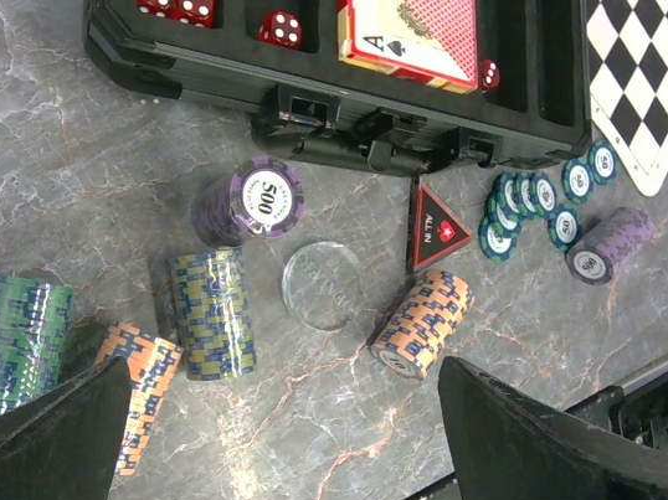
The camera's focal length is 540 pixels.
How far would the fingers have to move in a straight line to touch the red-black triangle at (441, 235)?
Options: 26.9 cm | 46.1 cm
26.9 cm
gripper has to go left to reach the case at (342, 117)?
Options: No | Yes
No
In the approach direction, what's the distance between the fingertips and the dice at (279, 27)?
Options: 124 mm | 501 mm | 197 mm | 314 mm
197 mm
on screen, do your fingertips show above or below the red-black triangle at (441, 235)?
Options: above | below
below
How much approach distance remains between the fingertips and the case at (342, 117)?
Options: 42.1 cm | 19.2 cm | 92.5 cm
19.2 cm
